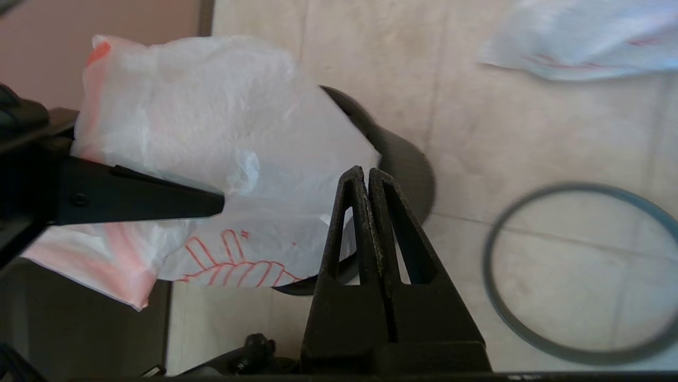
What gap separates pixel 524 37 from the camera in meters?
0.459

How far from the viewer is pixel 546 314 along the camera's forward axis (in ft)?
1.646

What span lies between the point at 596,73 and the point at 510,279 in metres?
0.309

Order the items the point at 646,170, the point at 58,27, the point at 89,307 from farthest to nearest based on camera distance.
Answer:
the point at 89,307
the point at 58,27
the point at 646,170

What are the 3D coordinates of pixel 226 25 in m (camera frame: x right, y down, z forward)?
(-0.280, -0.415, 0.838)

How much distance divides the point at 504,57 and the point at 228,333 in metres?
0.837

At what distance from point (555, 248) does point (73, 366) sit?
109.9 centimetres

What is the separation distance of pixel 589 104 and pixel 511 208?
0.176 metres

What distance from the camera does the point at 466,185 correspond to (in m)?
0.558

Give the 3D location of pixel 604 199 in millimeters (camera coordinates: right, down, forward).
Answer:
(363, 9, 463)

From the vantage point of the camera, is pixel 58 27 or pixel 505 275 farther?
pixel 58 27

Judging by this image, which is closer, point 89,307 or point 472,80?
point 472,80

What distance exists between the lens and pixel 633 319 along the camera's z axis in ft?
1.476

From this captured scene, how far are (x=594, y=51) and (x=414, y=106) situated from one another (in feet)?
0.863

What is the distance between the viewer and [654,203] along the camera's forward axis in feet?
1.426

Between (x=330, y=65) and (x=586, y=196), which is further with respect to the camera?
(x=330, y=65)

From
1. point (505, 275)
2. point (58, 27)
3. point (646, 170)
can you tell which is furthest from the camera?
point (58, 27)

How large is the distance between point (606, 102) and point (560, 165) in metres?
0.099

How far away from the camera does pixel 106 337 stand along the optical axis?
2.907 feet

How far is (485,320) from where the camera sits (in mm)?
546

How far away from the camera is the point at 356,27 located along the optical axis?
647 mm

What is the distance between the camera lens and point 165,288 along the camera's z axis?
0.985 meters

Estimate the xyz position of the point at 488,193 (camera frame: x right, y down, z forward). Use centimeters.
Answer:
(23.5, 0.0, 54.1)
